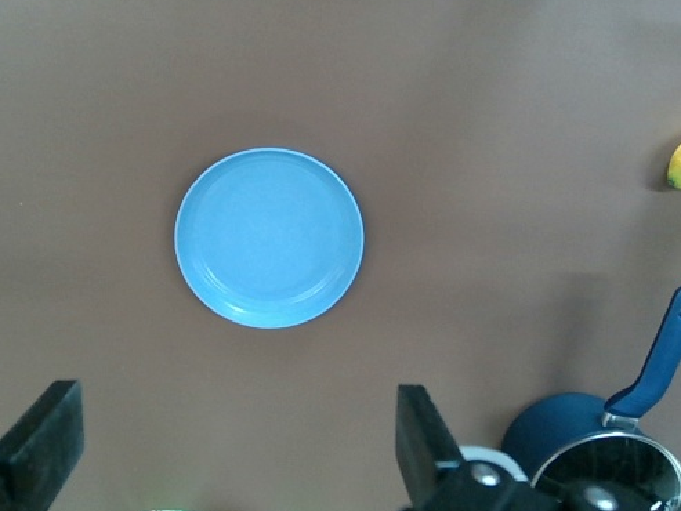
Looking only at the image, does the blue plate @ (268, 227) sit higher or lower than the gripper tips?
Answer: Higher.
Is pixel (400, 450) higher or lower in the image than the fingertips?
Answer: Lower.
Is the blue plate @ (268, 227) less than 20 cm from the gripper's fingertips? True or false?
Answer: False.
